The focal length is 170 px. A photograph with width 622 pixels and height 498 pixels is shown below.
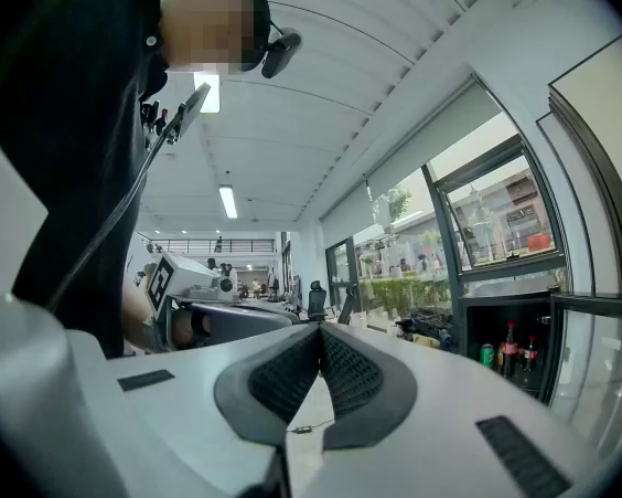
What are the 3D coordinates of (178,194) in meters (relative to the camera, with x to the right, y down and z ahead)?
(-2.476, -0.972, 2.557)

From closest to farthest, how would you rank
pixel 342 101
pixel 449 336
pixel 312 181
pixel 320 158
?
pixel 449 336
pixel 342 101
pixel 320 158
pixel 312 181

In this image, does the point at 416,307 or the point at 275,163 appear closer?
the point at 416,307

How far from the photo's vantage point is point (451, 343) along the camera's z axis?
95.8cm

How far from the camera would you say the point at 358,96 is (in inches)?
49.22

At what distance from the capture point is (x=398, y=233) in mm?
1801

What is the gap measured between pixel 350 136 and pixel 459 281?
6.471ft

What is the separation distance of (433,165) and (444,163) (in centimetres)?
12.1

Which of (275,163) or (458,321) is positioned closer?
(458,321)

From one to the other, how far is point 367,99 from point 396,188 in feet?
3.362

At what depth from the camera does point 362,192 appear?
225.3cm

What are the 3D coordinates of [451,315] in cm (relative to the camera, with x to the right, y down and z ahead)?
(124.6, 60.9, 116.3)

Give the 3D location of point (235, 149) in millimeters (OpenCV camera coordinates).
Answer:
(-983, -1263, 1846)

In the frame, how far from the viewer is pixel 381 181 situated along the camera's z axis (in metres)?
1.871

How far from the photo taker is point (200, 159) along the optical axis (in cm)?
188.3

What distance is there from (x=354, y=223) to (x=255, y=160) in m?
1.718

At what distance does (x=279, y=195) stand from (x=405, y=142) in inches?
92.10

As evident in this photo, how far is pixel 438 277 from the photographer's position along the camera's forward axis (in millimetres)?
1327

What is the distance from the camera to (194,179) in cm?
225.8

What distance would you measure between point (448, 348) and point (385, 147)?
206.8cm

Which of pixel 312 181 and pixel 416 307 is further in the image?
pixel 312 181

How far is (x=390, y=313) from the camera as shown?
1.943m

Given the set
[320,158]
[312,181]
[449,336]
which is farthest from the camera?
[312,181]
